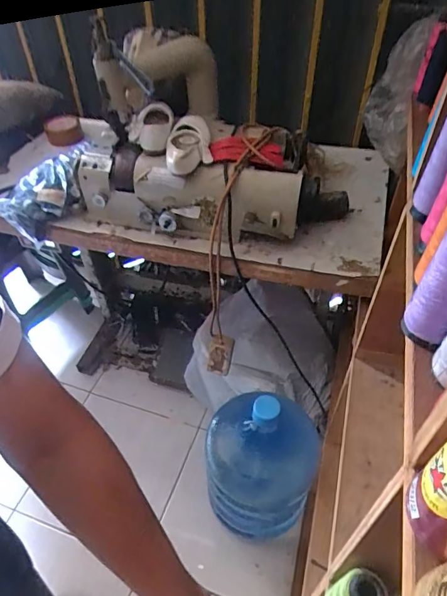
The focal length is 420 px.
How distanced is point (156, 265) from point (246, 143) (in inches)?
35.39

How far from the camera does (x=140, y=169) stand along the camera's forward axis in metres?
0.823

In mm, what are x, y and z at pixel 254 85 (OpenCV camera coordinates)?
(82, -565, 1120)

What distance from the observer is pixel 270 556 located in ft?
3.546

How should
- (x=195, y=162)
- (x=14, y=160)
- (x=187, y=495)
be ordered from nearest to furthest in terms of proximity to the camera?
(x=195, y=162), (x=14, y=160), (x=187, y=495)

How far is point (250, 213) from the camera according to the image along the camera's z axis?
0.809 m

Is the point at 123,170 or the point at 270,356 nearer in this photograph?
the point at 123,170

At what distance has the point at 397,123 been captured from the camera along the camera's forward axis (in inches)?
29.63

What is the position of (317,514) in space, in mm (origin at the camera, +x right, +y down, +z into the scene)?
(191, 441, 859)

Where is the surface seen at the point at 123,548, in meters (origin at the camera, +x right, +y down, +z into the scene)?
(-0.091, 0.227, 0.383)

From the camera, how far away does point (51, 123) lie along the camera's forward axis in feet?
3.710

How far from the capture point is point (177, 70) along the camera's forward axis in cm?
86.2

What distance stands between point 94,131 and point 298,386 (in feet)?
2.834

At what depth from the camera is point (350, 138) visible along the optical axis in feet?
4.631

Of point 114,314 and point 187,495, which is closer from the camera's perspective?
point 187,495

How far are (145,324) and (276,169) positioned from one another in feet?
2.891

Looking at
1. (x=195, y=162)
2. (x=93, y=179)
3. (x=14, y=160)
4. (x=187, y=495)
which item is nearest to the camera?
(x=195, y=162)

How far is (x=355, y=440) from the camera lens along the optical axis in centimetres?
62.1

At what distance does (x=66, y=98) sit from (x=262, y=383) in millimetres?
1014

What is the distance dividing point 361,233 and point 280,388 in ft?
1.554

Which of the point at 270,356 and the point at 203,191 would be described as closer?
the point at 203,191

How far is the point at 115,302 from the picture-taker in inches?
60.92

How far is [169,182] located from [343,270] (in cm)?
36.5
